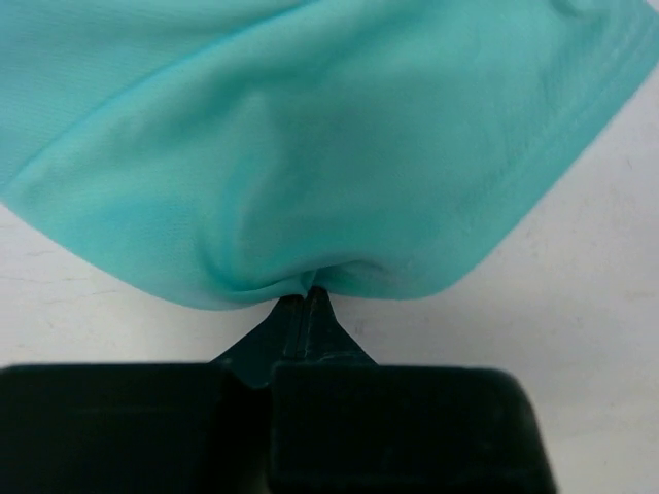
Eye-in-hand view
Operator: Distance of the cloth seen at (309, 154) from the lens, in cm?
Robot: 12.7 centimeters
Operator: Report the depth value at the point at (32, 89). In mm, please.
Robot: 121 millimeters
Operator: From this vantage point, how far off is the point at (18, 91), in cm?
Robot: 12.2 centimeters
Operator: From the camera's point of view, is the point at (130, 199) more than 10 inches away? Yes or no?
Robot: no
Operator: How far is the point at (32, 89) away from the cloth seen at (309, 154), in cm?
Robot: 8.6 centimeters
